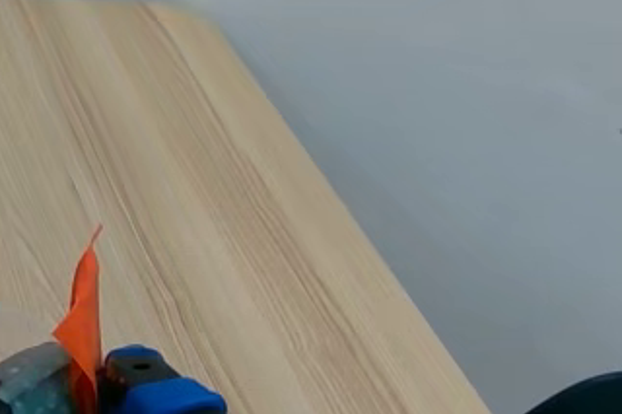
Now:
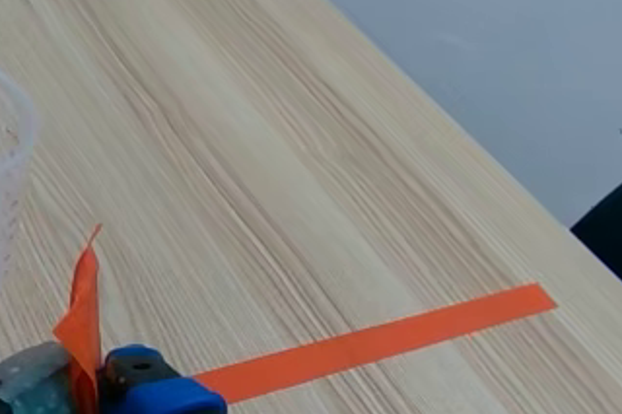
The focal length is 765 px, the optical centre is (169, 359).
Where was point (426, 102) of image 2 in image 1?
[402, 300]
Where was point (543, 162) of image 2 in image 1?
[526, 307]
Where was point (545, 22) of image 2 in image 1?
[532, 193]
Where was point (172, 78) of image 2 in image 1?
[187, 272]
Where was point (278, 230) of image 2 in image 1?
out of view
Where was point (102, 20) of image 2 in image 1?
[134, 210]
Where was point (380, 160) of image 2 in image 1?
[353, 360]
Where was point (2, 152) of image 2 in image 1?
hidden
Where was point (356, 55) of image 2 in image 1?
[348, 249]
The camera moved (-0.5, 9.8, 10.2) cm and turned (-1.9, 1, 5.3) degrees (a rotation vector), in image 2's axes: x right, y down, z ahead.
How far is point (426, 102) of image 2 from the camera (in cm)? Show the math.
Same point in image 1: (402, 300)
Lens distortion: small
Corrected for the turn = (402, 300) rotated by (1.9, -1, -5.3) degrees = (381, 254)
Disparity in y = 254 - 102 = 152 px
Pixels from centre = 254 - 359 = -105 px
Depth = (focal length * move down - pixels from centre * move ahead) / disparity = (765 * 9.8 - (-105) * 10.2) / 152 = (7497 - (-1071)) / 152 = 8568 / 152 = 56.4 cm
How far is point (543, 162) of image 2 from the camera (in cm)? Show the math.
Same point in image 1: (526, 307)
Lens distortion: small
Corrected for the turn = (526, 307) rotated by (1.9, -1, -5.3) degrees = (504, 250)
Disparity in y = 250 - 162 = 88 px
Pixels from centre = 250 - 359 = -109 px
Depth = (focal length * move down - pixels from centre * move ahead) / disparity = (765 * 9.8 - (-109) * 10.2) / 88 = (7497 - (-1111.8)) / 88 = 8608.8 / 88 = 97.8 cm
